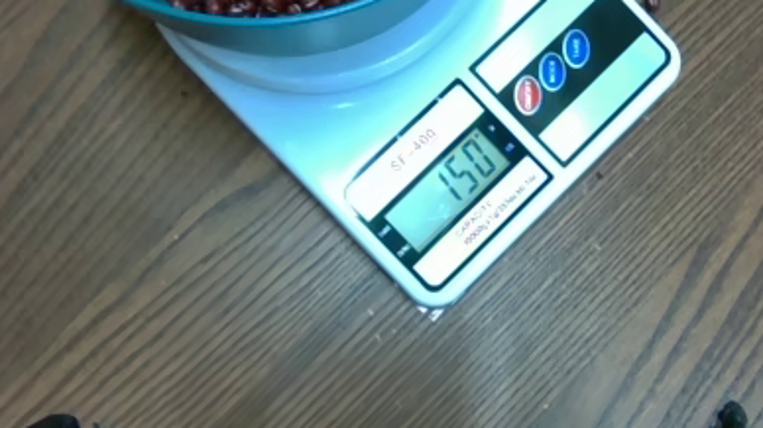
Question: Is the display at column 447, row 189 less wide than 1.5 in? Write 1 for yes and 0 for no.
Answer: 1

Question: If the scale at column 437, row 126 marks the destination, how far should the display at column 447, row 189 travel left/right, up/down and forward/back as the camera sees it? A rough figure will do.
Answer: 0 in to the left; 1 in up; 0 in forward.

